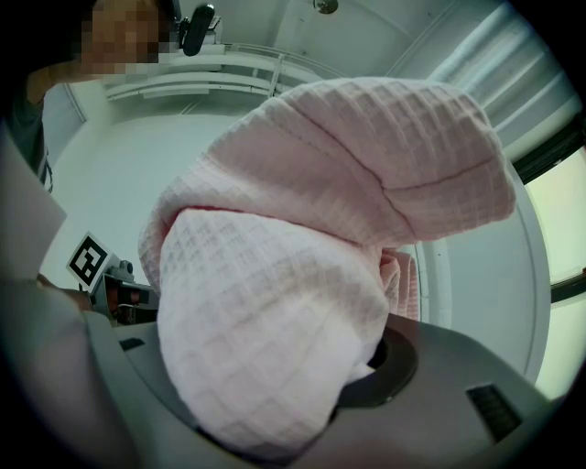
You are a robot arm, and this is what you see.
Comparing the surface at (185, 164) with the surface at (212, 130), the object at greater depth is the surface at (212, 130).
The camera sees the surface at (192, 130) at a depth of 90.1 centimetres.
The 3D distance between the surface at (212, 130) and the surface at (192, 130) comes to 19.8 centimetres.
